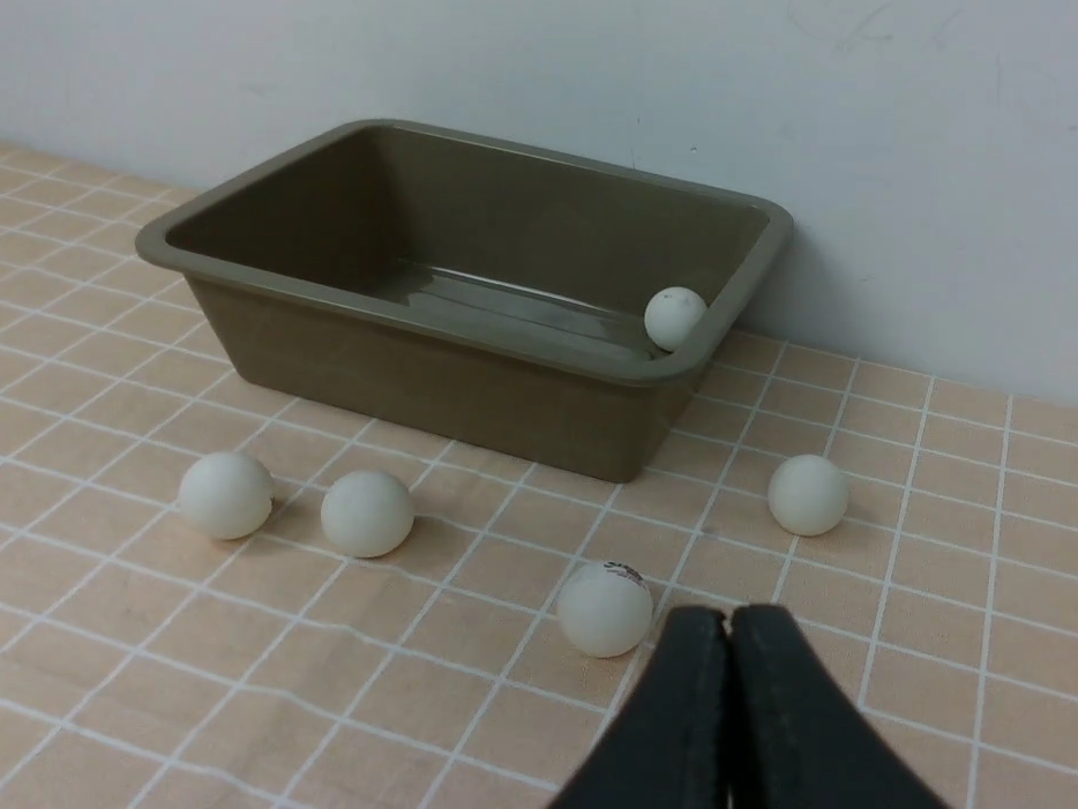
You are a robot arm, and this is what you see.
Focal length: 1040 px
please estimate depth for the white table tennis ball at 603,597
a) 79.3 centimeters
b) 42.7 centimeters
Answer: b
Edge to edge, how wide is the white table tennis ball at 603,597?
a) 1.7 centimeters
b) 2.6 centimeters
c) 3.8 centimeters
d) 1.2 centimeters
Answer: c
